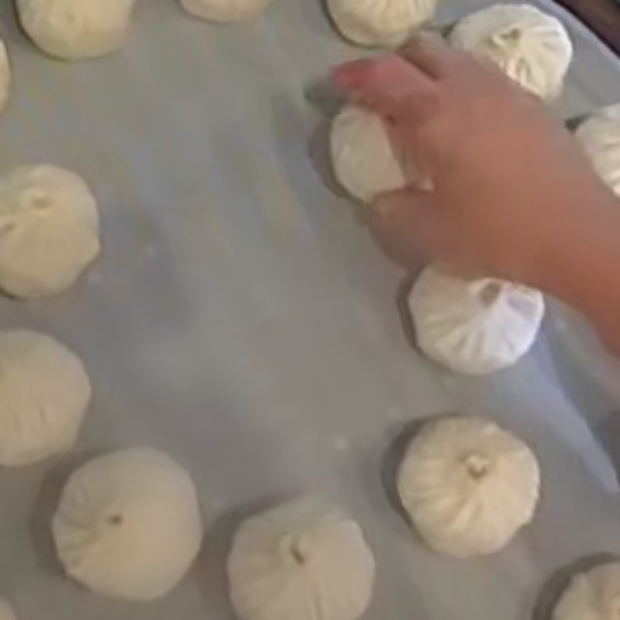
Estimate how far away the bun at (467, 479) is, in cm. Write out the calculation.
Edges: (395, 487), (541, 487)
Actual span ≈ 6.4 cm
Span in the image = 541 − 395 = 146 px
Focal length ≈ 1250 px
Distance from the camera = focal length × actual span ÷ span in the image = 1250 × 6.4 ÷ 146 = 54.8 cm
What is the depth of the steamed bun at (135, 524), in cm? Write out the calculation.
Edges: (128, 447), (128, 601)
Actual span ≈ 6.6 cm
Span in the image = 601 − 447 = 154 px
Distance from the camera = focal length × actual span ÷ span in the image = 1250 × 6.6 ÷ 154 = 53.6 cm
